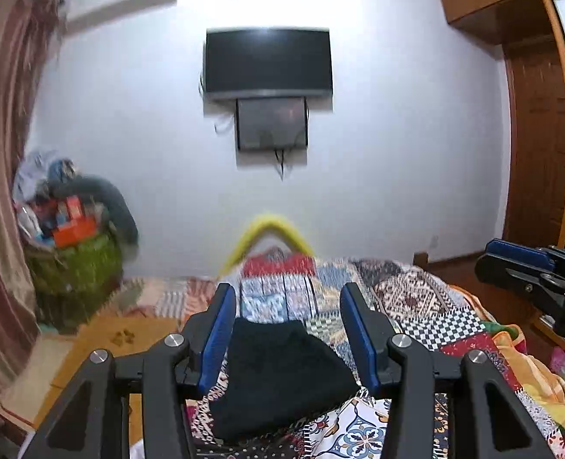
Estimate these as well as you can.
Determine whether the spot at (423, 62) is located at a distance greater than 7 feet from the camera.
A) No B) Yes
A)

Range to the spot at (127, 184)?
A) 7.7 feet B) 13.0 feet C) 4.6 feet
C)

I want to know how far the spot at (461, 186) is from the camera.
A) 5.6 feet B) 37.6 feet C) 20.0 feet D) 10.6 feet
A)

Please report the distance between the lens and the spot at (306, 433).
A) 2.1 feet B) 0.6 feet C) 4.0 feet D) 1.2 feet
D)

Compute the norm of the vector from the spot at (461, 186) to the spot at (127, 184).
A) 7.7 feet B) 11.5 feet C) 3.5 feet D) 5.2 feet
A)

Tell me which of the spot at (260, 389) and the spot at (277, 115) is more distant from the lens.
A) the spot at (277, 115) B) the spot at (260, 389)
A)

